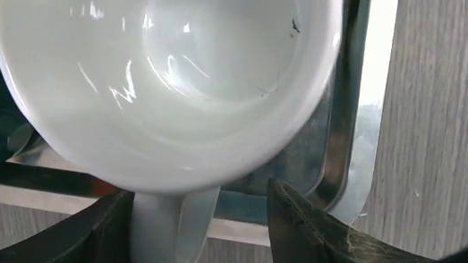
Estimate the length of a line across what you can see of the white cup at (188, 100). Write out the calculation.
Physical size ≈ 7.1 cm
Endpoints: (15, 100), (319, 100)
Apparent size = 319 - 15 = 304 px
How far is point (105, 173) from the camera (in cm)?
9.4
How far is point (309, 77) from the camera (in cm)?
8.8
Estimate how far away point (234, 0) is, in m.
0.130
